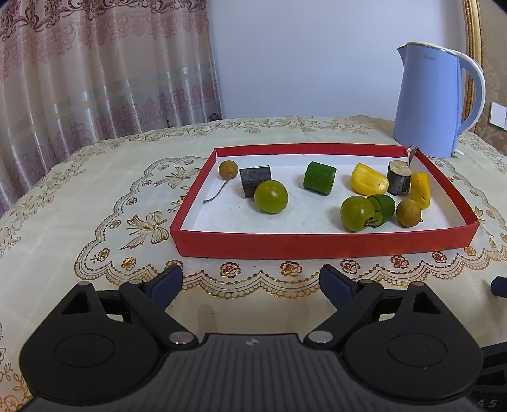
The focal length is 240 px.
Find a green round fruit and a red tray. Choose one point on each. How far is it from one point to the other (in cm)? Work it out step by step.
Green round fruit: at (270, 196), depth ≈ 23.9 cm
Red tray: at (234, 215), depth ≈ 26.0 cm
Gap across the image ≈ 4.2 cm
Depth gap = 26.0 - 23.9 = 2.1 cm
Distance = sqrt(gap across the image^2 + depth gap^2) = sqrt(4.2^2 + 2.1^2) = 4.7 cm
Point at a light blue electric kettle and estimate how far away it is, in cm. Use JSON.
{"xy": [428, 122], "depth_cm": 34.0}
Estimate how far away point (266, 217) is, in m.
0.251
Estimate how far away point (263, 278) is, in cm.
19.2
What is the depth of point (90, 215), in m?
0.289
